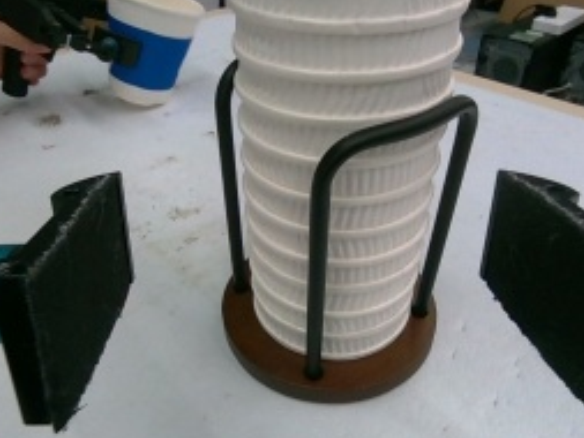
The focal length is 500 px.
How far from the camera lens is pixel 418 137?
0.168 meters

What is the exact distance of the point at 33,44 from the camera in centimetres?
41.3

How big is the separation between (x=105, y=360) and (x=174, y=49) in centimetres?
30.5

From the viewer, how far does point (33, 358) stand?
70 mm

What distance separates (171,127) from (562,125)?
0.332 meters

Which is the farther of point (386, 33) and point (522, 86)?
point (522, 86)

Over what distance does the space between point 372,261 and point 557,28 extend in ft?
5.497

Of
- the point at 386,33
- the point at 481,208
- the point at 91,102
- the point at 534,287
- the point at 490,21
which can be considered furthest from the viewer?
the point at 490,21

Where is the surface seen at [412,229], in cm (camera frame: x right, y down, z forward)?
(4.5, 0.4, 19.3)

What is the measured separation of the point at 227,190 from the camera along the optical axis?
0.225 metres

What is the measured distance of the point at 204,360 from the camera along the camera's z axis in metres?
0.237

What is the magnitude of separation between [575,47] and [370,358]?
1714 mm

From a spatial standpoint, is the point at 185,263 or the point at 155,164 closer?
the point at 185,263

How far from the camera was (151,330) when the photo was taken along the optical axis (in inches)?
9.92

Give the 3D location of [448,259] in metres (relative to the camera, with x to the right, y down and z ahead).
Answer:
(0.091, 0.024, 0.296)

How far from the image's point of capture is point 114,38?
416 millimetres

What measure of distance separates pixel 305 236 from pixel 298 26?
0.242ft

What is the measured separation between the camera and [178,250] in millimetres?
303

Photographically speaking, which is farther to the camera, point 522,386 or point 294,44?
point 522,386

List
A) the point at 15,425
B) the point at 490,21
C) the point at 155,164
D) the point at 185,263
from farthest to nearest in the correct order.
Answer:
the point at 490,21 → the point at 155,164 → the point at 185,263 → the point at 15,425

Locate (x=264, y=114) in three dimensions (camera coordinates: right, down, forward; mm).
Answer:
(-10, -35, 168)

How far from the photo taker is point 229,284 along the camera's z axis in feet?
0.861

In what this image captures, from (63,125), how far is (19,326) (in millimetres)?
425
